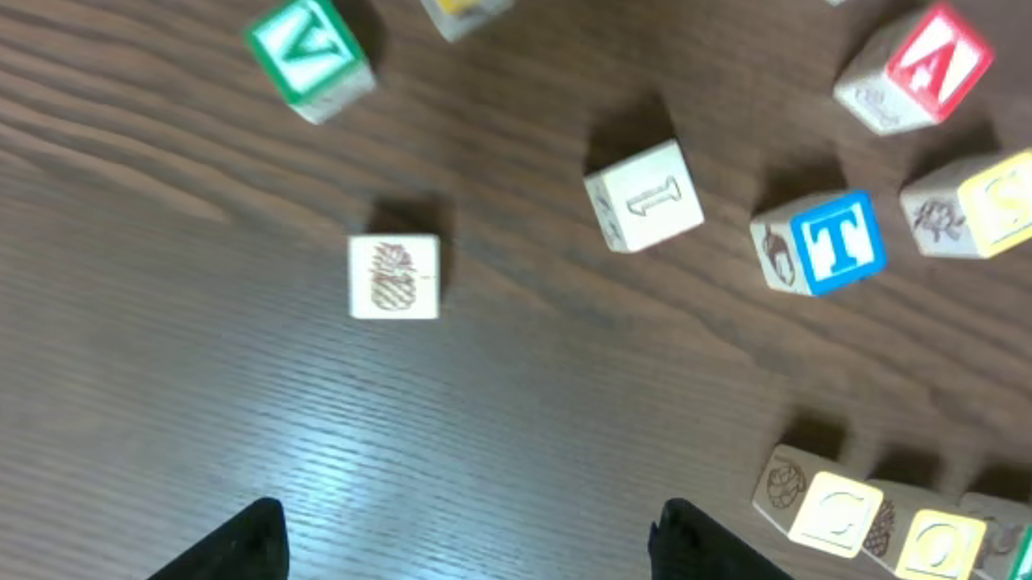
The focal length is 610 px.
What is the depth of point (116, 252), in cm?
23.9
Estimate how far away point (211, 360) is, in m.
0.247
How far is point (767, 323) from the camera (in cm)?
25.2
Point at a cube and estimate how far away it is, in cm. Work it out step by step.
Position in the image: (915, 71)
Edges: (874, 36), (955, 108)
Size in pixels = √((955 − 874)² + (108 − 36)²) = 108 px
True size ≈ 4.0 cm
Distance from the camera = focal length × true size / size in pixels = 610 × 4.0 / 108 = 22.6 cm
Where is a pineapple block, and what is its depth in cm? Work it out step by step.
Position in the image: (392, 258)
Edges: (349, 277), (439, 277)
Size in pixels = 439 − 349 = 90 px
True size ≈ 3.1 cm
Distance from the camera = focal length × true size / size in pixels = 610 × 3.1 / 90 = 21.0 cm
